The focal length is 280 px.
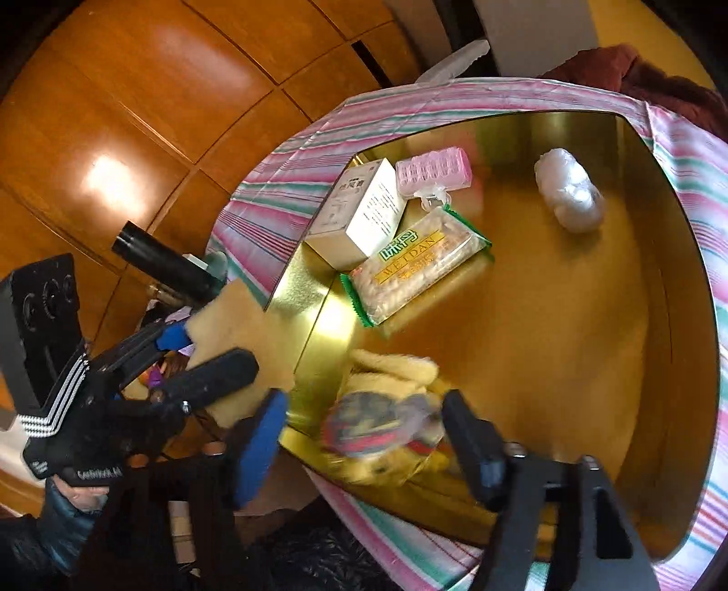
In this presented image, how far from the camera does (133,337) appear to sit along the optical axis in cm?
15.7

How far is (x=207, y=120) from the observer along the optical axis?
582 mm

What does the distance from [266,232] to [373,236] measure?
0.274 meters

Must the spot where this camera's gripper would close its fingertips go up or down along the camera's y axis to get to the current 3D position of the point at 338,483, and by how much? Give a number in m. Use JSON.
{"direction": "down", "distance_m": 0.037}

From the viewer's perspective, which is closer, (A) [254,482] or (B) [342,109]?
(A) [254,482]

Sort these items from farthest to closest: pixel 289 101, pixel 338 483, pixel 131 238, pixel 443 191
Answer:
1. pixel 289 101
2. pixel 131 238
3. pixel 443 191
4. pixel 338 483

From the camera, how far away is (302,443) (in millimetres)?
160

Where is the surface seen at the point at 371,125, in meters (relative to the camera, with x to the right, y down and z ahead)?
(0.016, -0.349, 0.418)

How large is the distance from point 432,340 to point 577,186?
144 millimetres

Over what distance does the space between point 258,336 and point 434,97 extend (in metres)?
0.471

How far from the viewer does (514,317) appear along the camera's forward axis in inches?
6.07

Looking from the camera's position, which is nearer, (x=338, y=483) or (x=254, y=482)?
(x=254, y=482)

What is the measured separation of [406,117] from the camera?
0.364 metres

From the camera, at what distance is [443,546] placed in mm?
111

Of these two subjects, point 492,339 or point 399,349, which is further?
point 399,349

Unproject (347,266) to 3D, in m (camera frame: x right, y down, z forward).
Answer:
(-0.013, -0.045, 0.242)

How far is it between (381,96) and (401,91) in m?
0.059

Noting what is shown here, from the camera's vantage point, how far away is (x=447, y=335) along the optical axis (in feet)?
0.575

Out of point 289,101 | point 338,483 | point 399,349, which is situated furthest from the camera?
point 289,101

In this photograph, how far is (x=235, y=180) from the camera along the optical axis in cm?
73.2

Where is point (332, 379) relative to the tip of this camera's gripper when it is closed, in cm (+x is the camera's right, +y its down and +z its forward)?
(-2.4, 1.0, 8.2)

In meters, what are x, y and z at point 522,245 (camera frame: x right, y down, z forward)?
(0.112, -0.052, 0.169)

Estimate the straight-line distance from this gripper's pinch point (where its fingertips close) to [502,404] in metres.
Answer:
0.078

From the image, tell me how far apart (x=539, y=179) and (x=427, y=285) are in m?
0.118

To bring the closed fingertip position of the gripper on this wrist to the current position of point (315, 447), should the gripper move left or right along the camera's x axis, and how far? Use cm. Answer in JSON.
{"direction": "left", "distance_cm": 3.0}

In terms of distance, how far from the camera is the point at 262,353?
140mm

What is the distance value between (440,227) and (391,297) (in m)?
0.064
